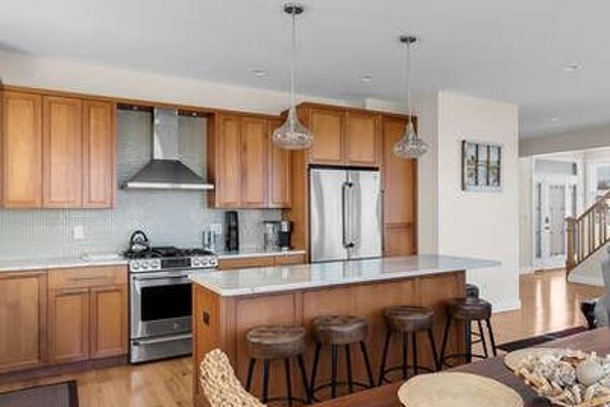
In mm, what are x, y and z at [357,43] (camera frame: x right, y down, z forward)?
(432, -1275, 3901)

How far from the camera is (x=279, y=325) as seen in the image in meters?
2.88

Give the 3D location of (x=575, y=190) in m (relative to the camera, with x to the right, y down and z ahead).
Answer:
(6.15, -0.30, 10.35)

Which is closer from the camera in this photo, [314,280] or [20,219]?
[314,280]

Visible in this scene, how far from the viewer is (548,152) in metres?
8.25

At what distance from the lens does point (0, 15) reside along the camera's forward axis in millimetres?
3680

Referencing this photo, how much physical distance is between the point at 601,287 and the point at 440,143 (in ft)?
14.1

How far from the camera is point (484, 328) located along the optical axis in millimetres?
5001

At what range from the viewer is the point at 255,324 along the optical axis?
2.91m

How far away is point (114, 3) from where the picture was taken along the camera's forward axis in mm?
3362

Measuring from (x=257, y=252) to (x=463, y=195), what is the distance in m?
2.44

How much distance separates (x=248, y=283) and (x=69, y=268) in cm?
203

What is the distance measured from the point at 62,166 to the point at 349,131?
8.76 feet

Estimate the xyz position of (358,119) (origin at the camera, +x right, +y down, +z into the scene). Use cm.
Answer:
(60, -91, 528)

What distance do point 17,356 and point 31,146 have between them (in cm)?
167

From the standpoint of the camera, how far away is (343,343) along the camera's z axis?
109 inches

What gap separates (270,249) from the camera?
518 cm

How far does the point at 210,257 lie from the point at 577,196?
9.13 meters

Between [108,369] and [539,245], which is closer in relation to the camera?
[108,369]

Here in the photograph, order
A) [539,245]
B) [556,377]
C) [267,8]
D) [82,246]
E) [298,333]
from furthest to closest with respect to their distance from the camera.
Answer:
[539,245]
[82,246]
[267,8]
[298,333]
[556,377]

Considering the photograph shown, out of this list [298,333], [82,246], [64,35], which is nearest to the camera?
[298,333]

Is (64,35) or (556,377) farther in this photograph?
(64,35)

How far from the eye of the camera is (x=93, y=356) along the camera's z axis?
4208 millimetres
